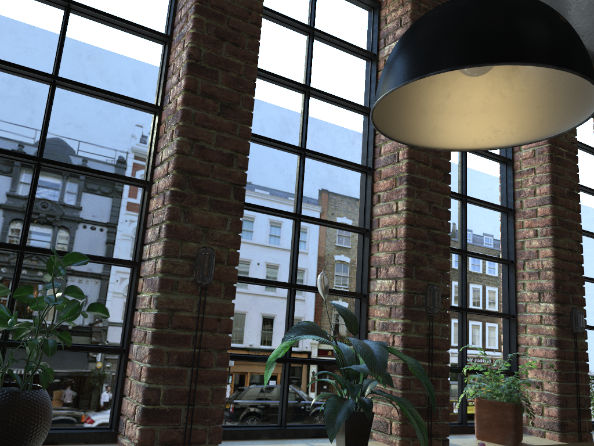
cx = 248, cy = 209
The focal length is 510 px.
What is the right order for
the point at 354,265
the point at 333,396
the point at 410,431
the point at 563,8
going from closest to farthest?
the point at 333,396 → the point at 410,431 → the point at 354,265 → the point at 563,8

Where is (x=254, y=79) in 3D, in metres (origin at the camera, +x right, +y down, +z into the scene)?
(0.02, -0.55, 2.18)

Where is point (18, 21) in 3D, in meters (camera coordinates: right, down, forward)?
(-0.91, -0.75, 2.02)

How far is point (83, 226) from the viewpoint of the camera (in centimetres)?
203

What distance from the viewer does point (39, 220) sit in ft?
6.40

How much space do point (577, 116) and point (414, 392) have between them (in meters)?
1.53

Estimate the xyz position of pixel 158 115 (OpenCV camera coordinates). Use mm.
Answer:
(-389, -405, 2207)

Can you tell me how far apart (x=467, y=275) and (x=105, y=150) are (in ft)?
7.38

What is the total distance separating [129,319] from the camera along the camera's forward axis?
2.03 metres

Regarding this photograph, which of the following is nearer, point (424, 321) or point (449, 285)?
point (424, 321)

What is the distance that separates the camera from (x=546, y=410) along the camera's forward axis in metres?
2.93

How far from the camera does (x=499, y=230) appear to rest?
3306 millimetres

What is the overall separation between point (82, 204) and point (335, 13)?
70.5 inches

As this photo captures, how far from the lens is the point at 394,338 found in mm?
2426

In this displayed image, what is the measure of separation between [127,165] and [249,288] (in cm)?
78

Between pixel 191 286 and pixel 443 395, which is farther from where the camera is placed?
pixel 443 395

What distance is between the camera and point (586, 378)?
303cm

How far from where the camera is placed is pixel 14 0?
2.03 meters

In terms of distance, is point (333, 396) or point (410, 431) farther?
point (410, 431)

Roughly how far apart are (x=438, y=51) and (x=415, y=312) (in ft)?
5.24

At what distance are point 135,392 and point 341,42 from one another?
2.07m

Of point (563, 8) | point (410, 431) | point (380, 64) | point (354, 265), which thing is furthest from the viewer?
point (563, 8)

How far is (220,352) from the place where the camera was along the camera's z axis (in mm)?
1922
